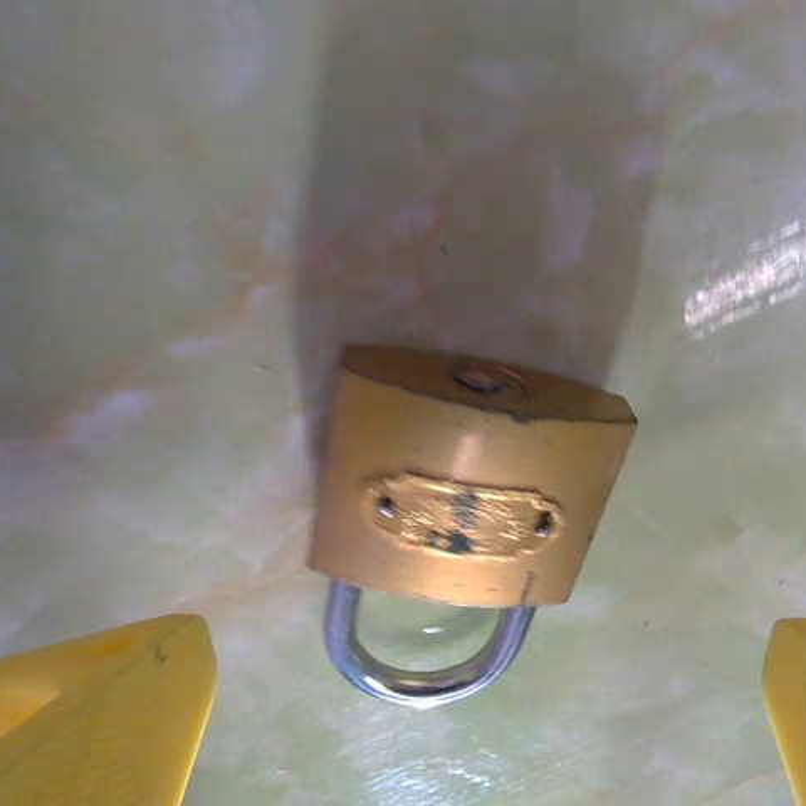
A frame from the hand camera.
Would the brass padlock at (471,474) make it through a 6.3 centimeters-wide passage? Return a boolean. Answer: True
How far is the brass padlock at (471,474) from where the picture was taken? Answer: 100 millimeters.
